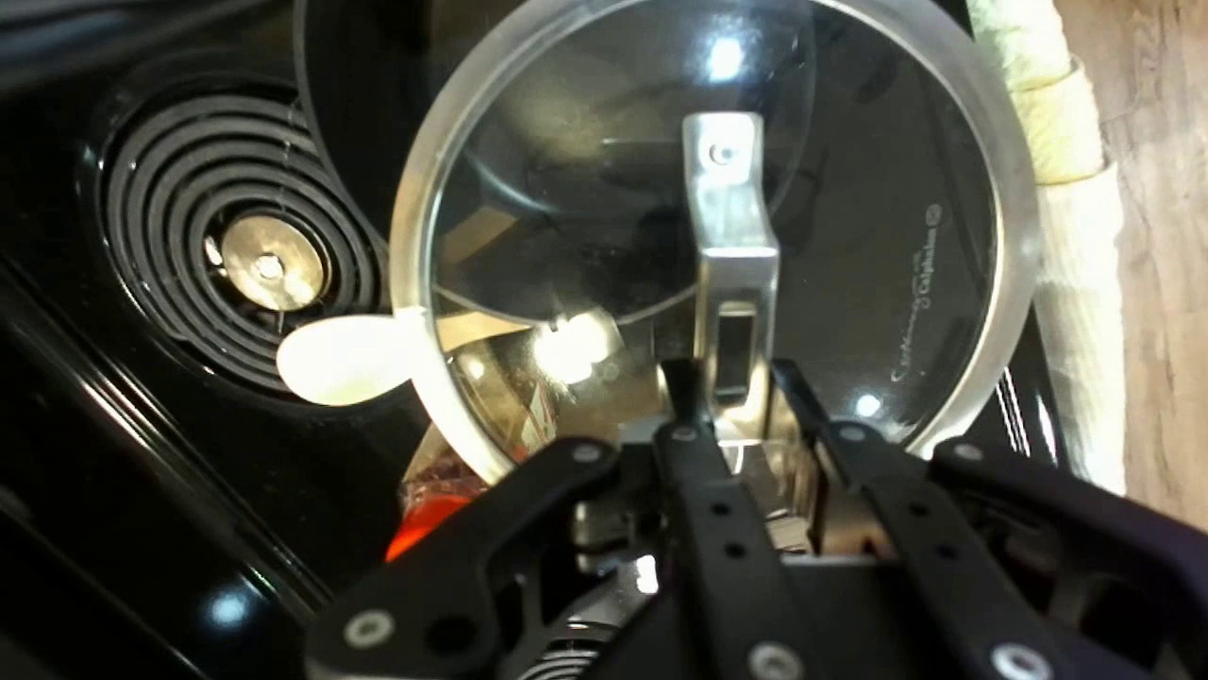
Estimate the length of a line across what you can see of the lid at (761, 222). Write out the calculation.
Real size ≈ 16.8 cm
Opposite edges: (393, 248), (1034, 203)
Apparent size = √((1034 − 393)² + (248 − 203)²) = 643 px
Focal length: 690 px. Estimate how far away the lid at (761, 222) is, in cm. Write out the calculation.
Distance from the camera = focal length × real size / apparent size = 690 × 16.8 / 643 = 18.0 cm
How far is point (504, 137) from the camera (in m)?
0.18
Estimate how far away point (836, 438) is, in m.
0.13
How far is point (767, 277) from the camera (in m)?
0.15
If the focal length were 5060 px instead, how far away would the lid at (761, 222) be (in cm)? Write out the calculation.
Distance from the camera = focal length × real size / apparent size = 5060 × 16.8 / 643 = 132.2 cm
